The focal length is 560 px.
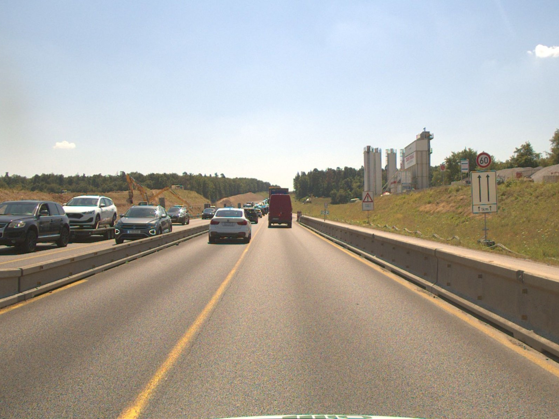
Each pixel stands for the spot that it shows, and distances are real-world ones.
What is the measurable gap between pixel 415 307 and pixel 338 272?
194 inches

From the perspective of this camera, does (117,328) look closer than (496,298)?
Yes

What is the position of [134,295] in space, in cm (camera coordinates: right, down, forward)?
(-252, 143, 991)

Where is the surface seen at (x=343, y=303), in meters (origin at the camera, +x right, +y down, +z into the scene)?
(1.05, 1.46, 9.14)

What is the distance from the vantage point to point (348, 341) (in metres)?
6.59

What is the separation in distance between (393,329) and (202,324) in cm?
251

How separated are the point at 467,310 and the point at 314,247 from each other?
14.5 meters

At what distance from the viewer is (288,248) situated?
22.1 m

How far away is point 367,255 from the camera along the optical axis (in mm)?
17749

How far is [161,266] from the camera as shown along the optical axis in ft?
48.9

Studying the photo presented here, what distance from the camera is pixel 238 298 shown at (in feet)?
31.5

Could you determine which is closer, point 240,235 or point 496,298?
point 496,298

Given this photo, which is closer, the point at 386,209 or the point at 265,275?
the point at 265,275

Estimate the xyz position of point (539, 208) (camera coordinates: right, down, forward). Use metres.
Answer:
(15.46, -0.07, 33.11)

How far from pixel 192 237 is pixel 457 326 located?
2208 centimetres

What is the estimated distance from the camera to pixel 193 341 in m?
6.57

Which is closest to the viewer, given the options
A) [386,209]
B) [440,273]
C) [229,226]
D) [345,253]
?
[440,273]

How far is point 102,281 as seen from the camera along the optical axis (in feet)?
38.6

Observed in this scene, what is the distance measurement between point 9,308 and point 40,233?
11840 millimetres

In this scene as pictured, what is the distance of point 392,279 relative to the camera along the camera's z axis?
1241 cm

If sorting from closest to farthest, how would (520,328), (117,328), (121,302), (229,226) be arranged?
(520,328), (117,328), (121,302), (229,226)

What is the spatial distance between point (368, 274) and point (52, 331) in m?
7.75

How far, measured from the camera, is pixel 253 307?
349 inches
